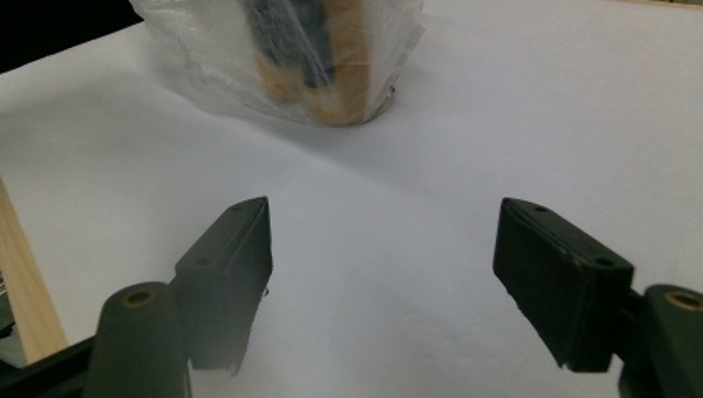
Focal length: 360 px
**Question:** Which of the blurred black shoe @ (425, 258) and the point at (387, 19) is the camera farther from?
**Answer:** no blurred black shoe in view

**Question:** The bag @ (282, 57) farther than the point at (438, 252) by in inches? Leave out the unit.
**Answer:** 2.8

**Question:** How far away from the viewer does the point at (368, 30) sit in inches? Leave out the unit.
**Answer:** 8.5

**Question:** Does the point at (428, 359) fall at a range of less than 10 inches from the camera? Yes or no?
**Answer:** yes

